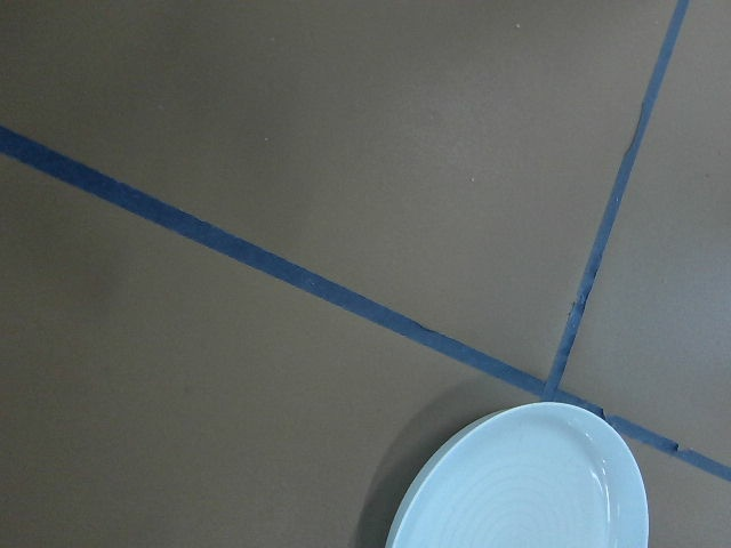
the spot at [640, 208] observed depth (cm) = 34.5
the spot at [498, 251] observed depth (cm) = 30.2
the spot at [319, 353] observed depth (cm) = 26.2
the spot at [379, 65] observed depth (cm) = 26.7
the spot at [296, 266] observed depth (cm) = 25.5
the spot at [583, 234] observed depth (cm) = 32.7
